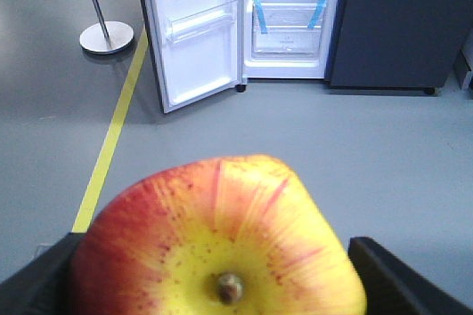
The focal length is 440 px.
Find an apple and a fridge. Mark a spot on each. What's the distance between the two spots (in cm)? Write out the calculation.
Apple: at (214, 277), depth ≈ 10.3 cm
Fridge: at (232, 20), depth ≈ 163.4 cm
Offset in the image plane ≈ 54.2 cm
Depth offset = 163.4 - 10.3 = 153.1 cm
Total distance = sqrt(offset in the image plane^2 + depth offset^2) = sqrt(54.2^2 + 153.1^2) = 162.4 cm
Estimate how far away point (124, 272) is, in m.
0.100
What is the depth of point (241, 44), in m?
1.766
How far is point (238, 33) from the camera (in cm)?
170.9
